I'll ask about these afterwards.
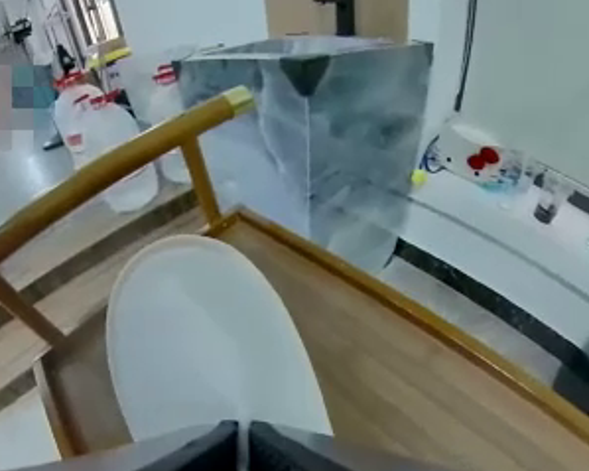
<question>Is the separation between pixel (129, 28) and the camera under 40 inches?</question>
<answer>no</answer>
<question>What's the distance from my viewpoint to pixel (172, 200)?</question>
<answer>about 54.5 inches</answer>
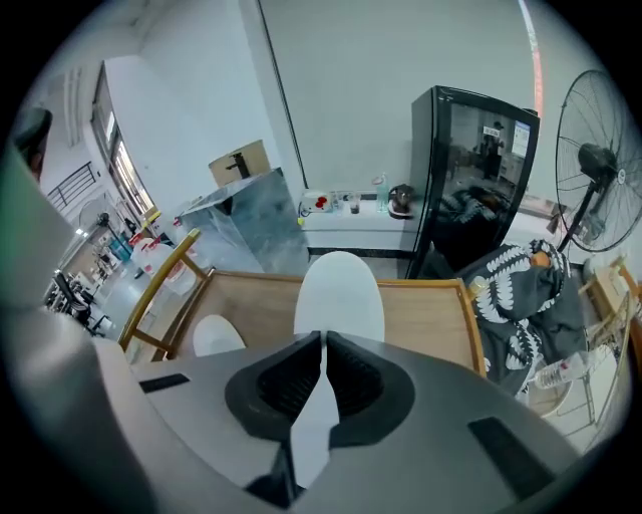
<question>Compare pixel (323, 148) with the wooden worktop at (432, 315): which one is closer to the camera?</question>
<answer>the wooden worktop at (432, 315)</answer>
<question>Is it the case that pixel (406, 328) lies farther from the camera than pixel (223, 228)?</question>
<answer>no</answer>
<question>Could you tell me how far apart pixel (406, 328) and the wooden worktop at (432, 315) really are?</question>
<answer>about 2.1 inches</answer>
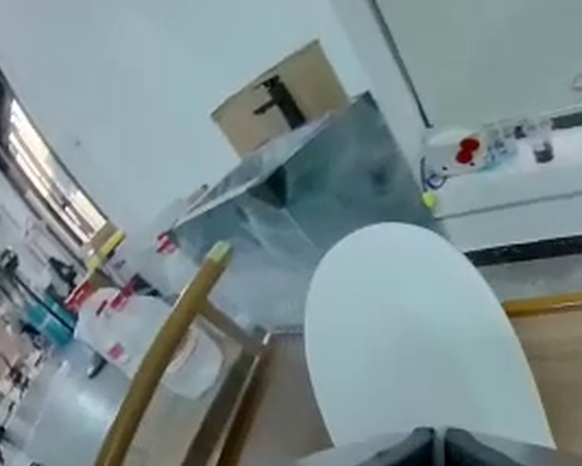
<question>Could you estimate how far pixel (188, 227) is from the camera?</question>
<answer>about 37.0 inches</answer>
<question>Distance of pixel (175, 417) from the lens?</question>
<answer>about 57.7 inches</answer>
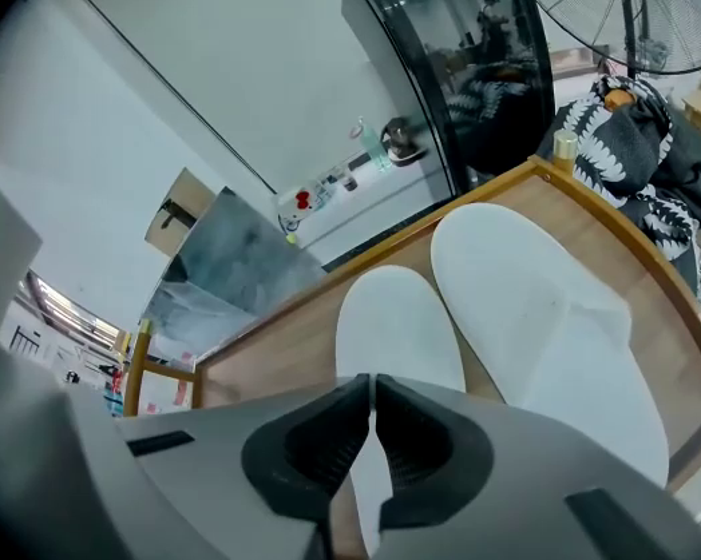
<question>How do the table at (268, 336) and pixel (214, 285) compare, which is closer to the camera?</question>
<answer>the table at (268, 336)</answer>
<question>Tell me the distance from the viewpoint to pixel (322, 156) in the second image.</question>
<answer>about 38.6 inches</answer>
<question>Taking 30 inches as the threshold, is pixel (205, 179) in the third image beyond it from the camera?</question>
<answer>yes</answer>
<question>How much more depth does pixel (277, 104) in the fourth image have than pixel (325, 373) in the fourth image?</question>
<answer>about 22.1 inches</answer>
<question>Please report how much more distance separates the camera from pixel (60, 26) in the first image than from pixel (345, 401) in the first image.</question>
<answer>about 127.0 inches</answer>
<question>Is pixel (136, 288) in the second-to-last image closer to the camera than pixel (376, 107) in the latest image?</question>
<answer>no</answer>
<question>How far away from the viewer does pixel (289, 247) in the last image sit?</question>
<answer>about 41.7 inches</answer>
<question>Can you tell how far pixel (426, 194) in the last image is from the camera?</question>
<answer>about 38.2 inches</answer>
